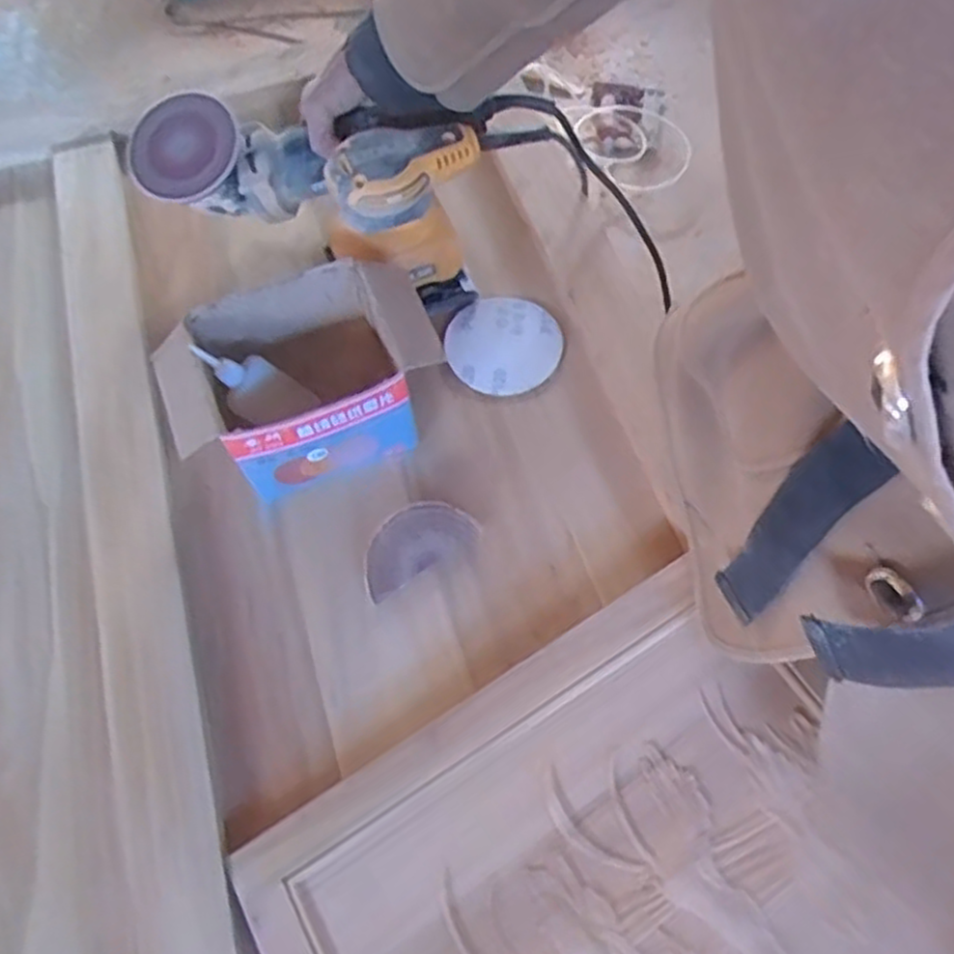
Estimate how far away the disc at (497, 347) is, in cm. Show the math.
Endpoints: (443, 345), (564, 345)
Actual size ≈ 10.1 cm
Apparent size = 564 - 443 = 121 px
Focal length ≈ 760 px
Distance = focal length · actual size / apparent size = 760 · 10.1 / 121 = 63.4 cm
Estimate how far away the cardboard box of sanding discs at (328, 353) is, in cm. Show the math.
Endpoints: (171, 432), (437, 334)
Actual size ≈ 20.9 cm
Apparent size = √((437 - 171)² + (432 - 334)²) = 283 px
Distance = focal length · actual size / apparent size = 760 · 20.9 / 283 = 56.1 cm
